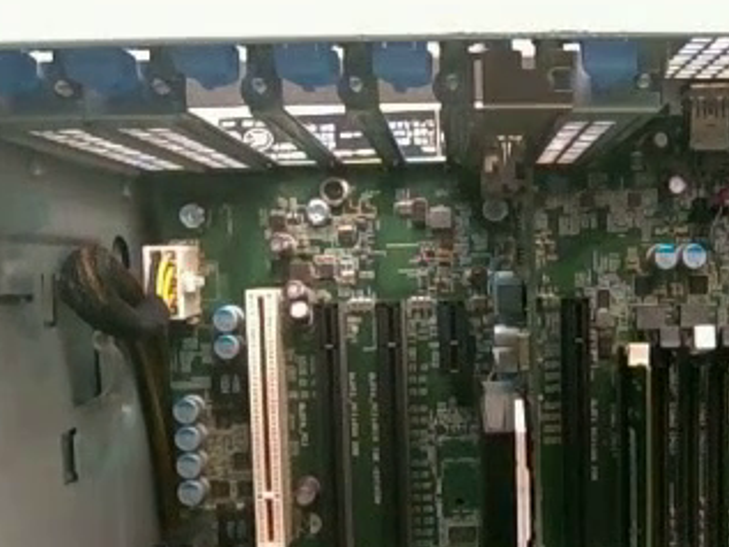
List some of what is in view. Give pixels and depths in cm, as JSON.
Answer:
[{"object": "gpu", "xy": [504, 545], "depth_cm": 22.9}, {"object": "green motherboard", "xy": [341, 244], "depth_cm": 30.7}]

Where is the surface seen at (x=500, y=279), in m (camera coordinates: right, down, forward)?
(0.037, 0.002, 0.244)

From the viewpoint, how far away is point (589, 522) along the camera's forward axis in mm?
295

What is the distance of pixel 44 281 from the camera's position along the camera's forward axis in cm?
24.8

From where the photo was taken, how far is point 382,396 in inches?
11.96

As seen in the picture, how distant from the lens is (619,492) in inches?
11.60

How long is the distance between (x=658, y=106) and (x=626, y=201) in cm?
11.0

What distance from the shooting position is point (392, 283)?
306 millimetres

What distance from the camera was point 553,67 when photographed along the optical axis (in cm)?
18.8

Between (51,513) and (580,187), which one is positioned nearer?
(51,513)

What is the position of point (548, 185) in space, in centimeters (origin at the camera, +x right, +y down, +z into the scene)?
(6.2, -3.0, 30.0)

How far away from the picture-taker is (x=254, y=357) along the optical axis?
0.296m

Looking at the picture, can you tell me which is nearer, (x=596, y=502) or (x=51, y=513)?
(x=51, y=513)

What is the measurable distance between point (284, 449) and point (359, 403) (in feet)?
0.095

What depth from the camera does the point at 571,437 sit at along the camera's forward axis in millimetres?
295

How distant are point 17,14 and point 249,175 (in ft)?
0.492

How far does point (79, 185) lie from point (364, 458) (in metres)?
0.123
